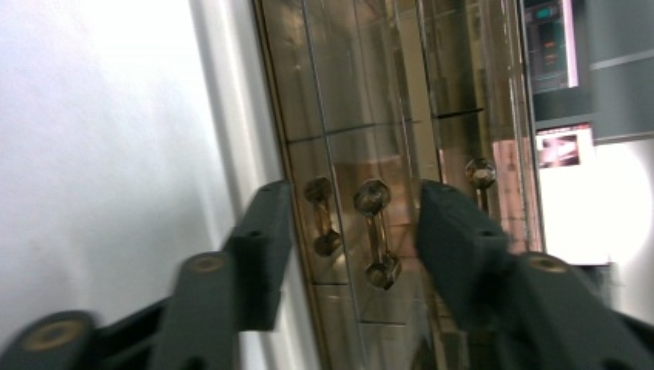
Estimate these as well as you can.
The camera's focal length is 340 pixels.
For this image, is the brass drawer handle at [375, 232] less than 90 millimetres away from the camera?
no

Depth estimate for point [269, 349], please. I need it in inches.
4.9 inches

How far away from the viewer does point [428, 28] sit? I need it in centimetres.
12.7 centimetres

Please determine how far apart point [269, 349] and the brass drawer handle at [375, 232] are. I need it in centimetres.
6.2 centimetres

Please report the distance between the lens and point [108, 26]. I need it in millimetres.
92 millimetres

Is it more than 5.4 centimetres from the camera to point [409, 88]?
yes

